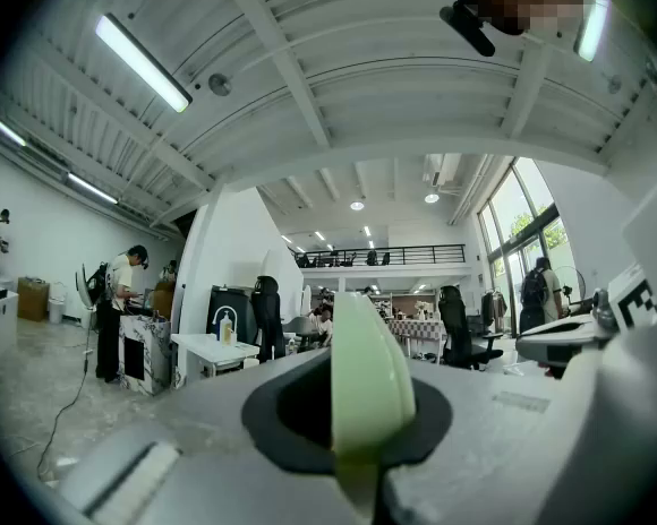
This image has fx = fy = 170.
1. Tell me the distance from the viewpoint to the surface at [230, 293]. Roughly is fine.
Approx. 6 ft.
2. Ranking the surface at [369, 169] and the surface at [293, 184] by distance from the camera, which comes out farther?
The surface at [293, 184].
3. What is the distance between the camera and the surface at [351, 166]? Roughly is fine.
Approx. 19 ft.
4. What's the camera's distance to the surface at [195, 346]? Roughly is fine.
Approx. 3 ft.
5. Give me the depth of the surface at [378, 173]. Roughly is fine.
Approx. 19 ft.
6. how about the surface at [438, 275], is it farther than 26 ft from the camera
No.
